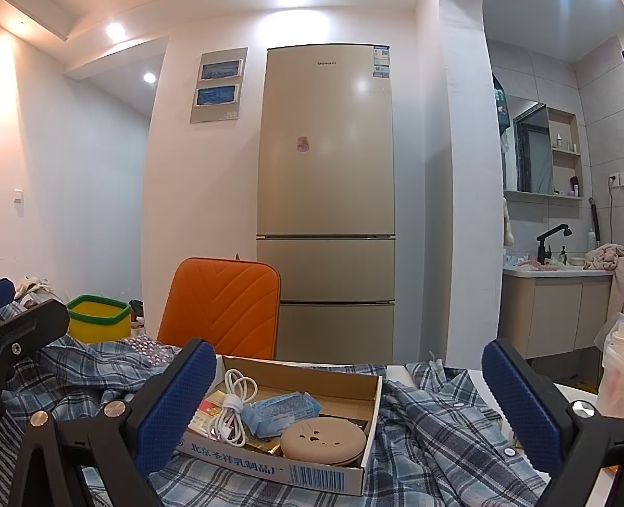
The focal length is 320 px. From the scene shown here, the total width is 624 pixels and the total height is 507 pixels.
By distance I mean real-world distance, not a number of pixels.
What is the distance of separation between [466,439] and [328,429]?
0.450 ft

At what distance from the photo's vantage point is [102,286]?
277.6 cm

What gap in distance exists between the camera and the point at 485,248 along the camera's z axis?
117.6 cm

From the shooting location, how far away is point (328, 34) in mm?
1626

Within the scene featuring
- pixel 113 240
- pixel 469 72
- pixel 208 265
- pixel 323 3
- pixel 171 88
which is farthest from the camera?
pixel 113 240

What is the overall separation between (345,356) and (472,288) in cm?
58.8

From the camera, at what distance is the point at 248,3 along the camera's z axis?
158.2 centimetres

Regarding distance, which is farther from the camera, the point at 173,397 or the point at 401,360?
the point at 401,360

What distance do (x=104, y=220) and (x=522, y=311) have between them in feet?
11.466

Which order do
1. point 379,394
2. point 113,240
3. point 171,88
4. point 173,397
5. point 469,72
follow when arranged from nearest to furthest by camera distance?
point 173,397
point 379,394
point 469,72
point 171,88
point 113,240

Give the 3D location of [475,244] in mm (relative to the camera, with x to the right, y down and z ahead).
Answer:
(663, -37, 1181)

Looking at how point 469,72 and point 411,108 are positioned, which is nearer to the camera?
point 469,72

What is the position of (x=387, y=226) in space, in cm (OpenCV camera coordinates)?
(27.4, -9.9, 114.5)

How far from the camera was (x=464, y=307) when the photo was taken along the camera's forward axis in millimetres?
1196

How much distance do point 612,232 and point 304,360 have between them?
1905 mm

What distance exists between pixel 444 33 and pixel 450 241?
3.252ft

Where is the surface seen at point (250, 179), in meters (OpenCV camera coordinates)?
(-0.340, -0.400, 1.700)

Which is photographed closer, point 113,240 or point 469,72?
point 469,72

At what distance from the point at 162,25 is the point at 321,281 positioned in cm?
215.5

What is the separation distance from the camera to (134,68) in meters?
2.145

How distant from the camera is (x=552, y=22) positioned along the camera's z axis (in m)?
1.137

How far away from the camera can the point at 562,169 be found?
4.847ft

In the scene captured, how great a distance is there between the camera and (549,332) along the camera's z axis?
1.149 m
